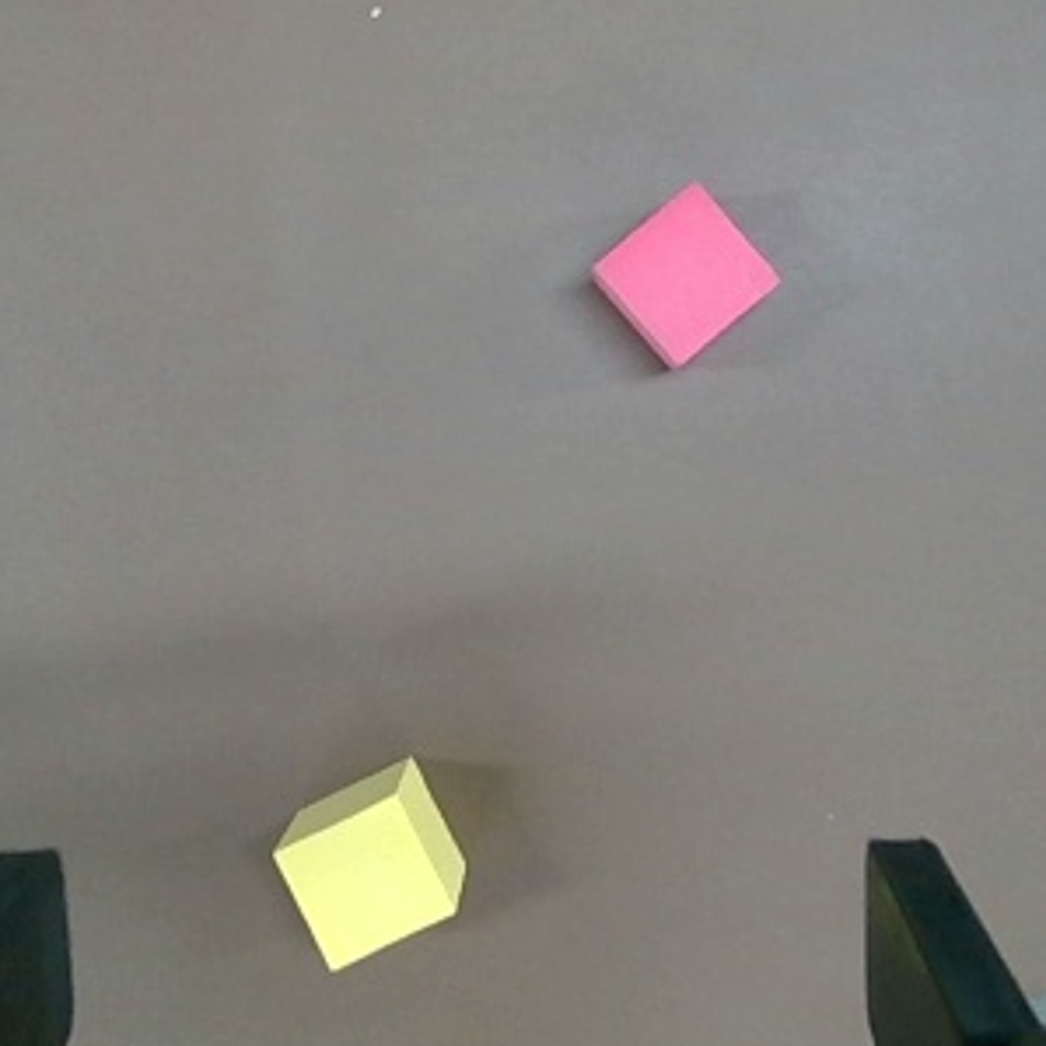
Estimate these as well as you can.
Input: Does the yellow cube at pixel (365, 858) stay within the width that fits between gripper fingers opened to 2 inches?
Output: No
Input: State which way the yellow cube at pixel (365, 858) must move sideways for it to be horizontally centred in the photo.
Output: Right
